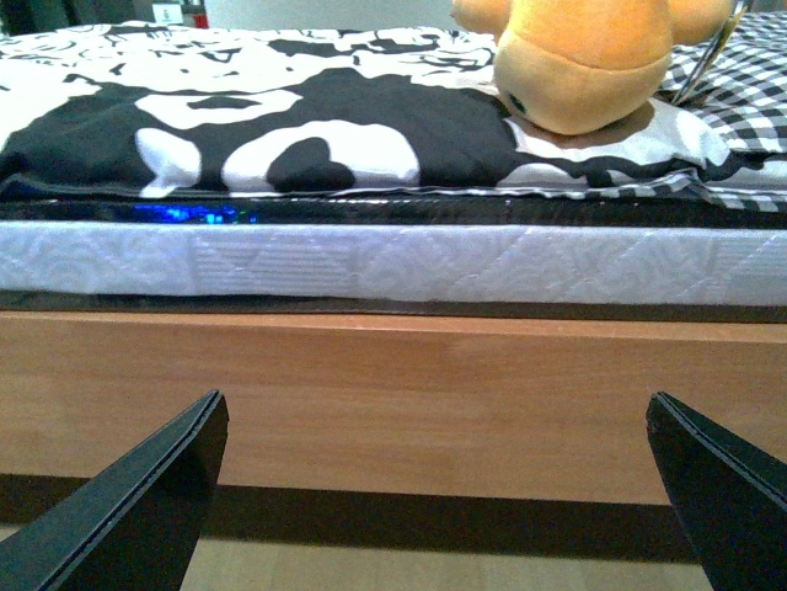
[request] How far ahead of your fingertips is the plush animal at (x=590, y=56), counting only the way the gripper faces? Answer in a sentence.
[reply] Projected onto the approach axis, the distance from the fingertips to the plush animal at (x=590, y=56) comes to 24.3 centimeters.
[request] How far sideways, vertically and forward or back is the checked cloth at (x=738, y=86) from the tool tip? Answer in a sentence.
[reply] Relative to the jaws and in their own frame, the checked cloth at (x=738, y=86) is 24.3 centimeters right, 2.8 centimeters up and 31.1 centimeters forward.
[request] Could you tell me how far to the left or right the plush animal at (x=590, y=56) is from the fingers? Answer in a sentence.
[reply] With respect to the gripper tips, the lateral displacement of the plush animal at (x=590, y=56) is 10.7 centimeters right.
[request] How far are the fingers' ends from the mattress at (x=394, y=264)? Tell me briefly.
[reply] The mattress at (x=394, y=264) sits 22.0 centimeters from the gripper's fingertips.
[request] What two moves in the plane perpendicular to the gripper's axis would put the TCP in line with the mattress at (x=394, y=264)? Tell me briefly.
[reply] Move 0.8 centimeters left and 6.7 centimeters down.
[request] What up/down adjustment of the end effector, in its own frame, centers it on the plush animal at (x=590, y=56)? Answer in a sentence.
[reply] The TCP, moving up or down in the tool frame to center on the plush animal at (x=590, y=56), needs to go 5.1 centimeters up.
